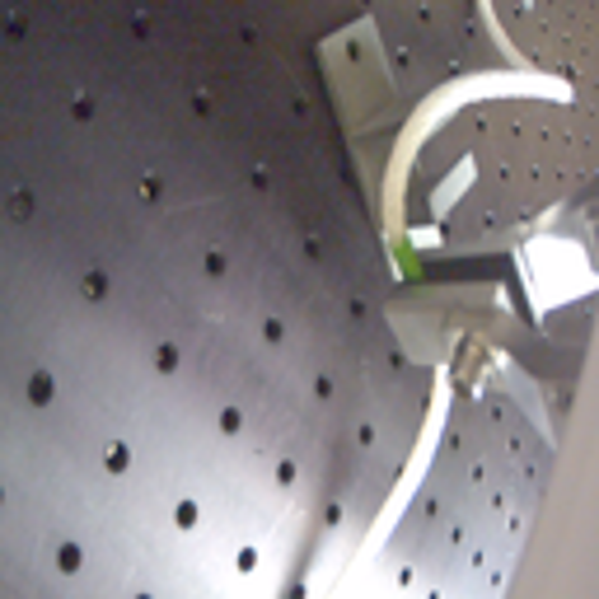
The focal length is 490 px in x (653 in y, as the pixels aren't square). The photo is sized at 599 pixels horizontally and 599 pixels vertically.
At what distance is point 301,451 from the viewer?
157 millimetres

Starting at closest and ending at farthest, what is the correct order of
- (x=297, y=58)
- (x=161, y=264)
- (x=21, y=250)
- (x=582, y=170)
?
(x=21, y=250) < (x=161, y=264) < (x=297, y=58) < (x=582, y=170)

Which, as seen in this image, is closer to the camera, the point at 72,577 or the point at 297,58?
the point at 72,577

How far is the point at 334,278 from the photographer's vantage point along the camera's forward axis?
16.4 centimetres

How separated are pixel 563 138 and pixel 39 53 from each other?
282 mm

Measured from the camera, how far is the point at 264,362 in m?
0.148

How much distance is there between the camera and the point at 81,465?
0.116 meters

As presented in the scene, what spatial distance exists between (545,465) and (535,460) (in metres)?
0.014

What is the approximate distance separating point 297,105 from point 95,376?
95mm

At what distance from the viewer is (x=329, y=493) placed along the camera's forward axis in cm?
16.4

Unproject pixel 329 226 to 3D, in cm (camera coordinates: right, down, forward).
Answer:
(0.9, -1.9, 16.2)

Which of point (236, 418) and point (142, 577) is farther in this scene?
point (236, 418)

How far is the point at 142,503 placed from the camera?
12.6 centimetres

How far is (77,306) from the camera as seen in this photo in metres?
0.116

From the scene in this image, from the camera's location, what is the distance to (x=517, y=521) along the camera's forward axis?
0.800 feet

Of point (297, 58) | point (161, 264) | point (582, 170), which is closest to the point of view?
point (161, 264)

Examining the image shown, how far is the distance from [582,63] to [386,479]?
264 mm

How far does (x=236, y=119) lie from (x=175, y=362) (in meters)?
0.056

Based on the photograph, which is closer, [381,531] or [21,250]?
[21,250]

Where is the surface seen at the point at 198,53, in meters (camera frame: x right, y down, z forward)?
(-0.030, -0.054, 0.134)

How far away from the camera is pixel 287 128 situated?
152 millimetres

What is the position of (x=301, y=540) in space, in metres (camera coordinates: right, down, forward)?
(-0.001, 0.060, 0.158)
